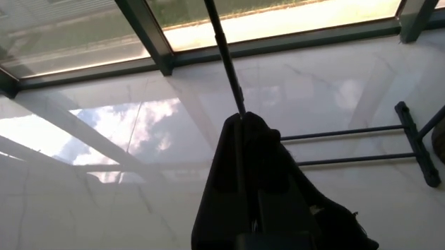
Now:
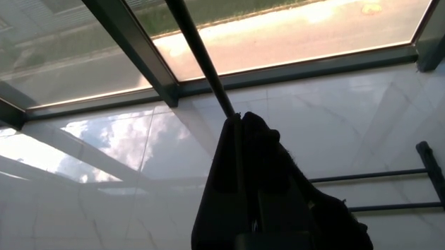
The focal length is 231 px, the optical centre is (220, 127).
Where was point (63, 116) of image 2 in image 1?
[57, 85]
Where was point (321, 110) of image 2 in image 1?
[308, 77]
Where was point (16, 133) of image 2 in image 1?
[9, 101]
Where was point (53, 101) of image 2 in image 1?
[48, 70]
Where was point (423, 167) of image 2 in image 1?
[400, 123]
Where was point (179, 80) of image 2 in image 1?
[174, 50]
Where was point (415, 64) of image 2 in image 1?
[398, 36]
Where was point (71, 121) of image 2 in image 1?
[65, 91]
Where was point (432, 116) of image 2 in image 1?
[411, 81]
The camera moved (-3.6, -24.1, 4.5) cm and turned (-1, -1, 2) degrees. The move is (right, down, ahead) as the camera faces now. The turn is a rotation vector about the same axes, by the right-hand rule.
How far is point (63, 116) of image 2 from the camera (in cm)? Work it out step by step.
In image 1: (57, 85)
Lens distortion: small
With the camera's turn undone = (57, 85) rotated by (1, 1, -2) degrees = (61, 87)
Disparity in y = 87 − 116 = -29 px
Pixels from centre = 87 − 127 = -40 px
Depth = (focal length × move down − pixels from centre × move ahead) / disparity = (231 × (-24.1) − (-40) × 4.5) / (-29) = (-5567.1 − (-180)) / (-29) = -5387.1 / (-29) = 185.8 cm
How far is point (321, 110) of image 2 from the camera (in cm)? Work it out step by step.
In image 1: (308, 77)
Lens distortion: small
With the camera's turn undone = (308, 77) rotated by (1, 1, -2) degrees = (311, 69)
Disparity in y = 69 − 110 = -41 px
Pixels from centre = 69 − 127 = -58 px
Depth = (focal length × move down − pixels from centre × move ahead) / disparity = (231 × (-24.1) − (-58) × 4.5) / (-41) = (-5567.1 − (-261)) / (-41) = -5306.1 / (-41) = 129.4 cm
